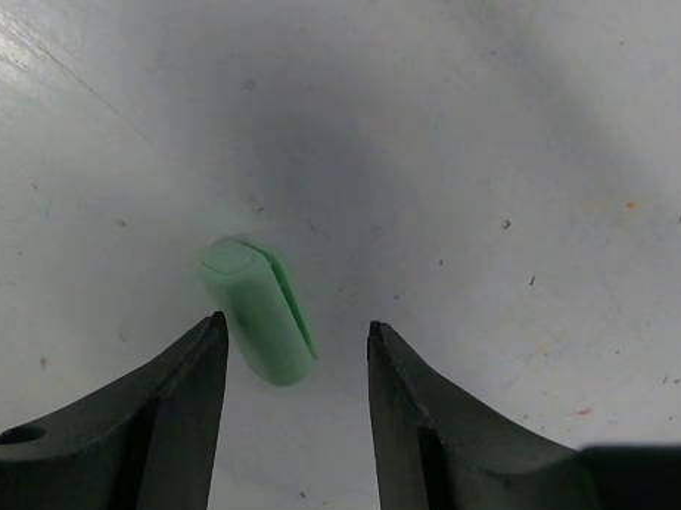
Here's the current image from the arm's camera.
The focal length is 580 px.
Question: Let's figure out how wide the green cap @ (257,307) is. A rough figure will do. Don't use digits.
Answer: Two centimetres.

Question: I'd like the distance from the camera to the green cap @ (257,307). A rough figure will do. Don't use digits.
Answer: Sixteen centimetres.

